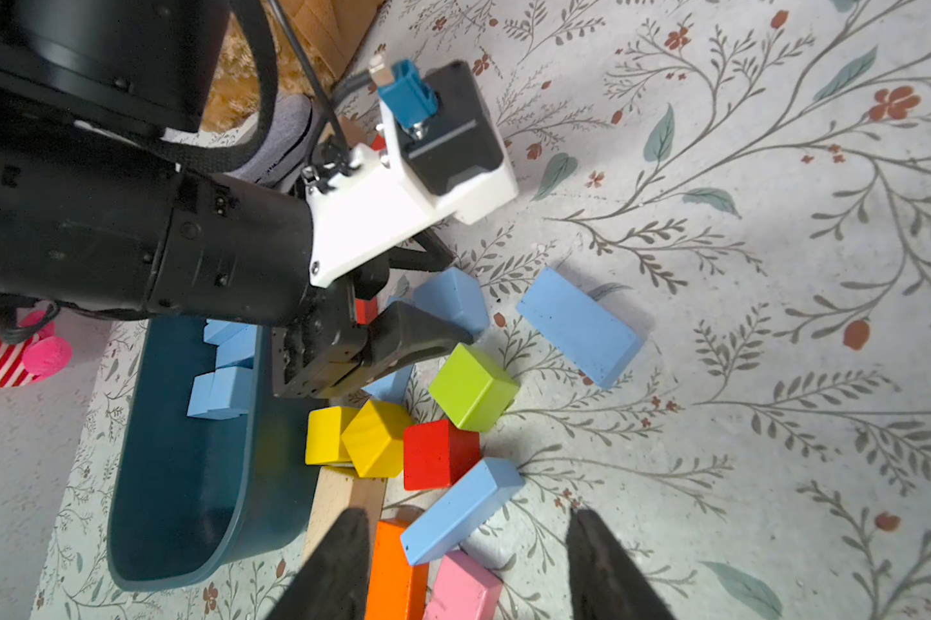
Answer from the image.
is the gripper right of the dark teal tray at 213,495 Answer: Yep.
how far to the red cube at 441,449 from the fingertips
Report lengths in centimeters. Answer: 13 cm.
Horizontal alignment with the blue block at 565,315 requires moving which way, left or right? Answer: Right.
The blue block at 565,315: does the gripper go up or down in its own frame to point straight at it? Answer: Down.
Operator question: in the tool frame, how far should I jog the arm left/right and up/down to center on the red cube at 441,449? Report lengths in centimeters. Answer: 2 cm left / 8 cm down.
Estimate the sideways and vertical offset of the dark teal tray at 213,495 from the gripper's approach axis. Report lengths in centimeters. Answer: 21 cm left / 21 cm down.
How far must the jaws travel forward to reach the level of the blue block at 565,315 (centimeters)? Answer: 13 cm.
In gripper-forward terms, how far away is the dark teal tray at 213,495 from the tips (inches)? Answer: 7 in.
